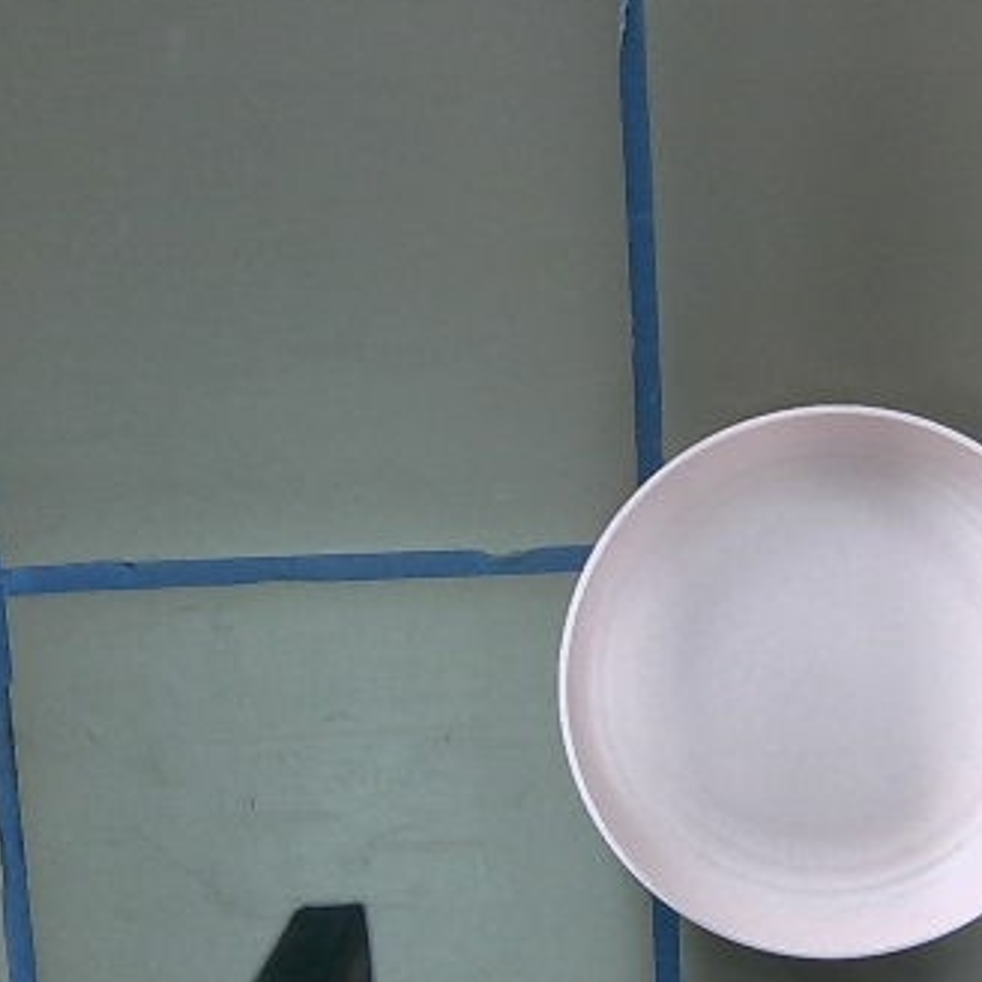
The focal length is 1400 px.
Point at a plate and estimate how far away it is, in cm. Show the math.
Position in the image: (833, 660)
Edge pixels: (836, 405), (836, 956)
Apparent size = 956 - 405 = 551 px
Actual size ≈ 20.1 cm
Distance from the camera = focal length × actual size / apparent size = 1400 × 20.1 / 551 = 51.1 cm
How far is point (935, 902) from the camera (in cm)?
52.1
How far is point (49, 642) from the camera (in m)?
0.508
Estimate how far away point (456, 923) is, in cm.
52.8
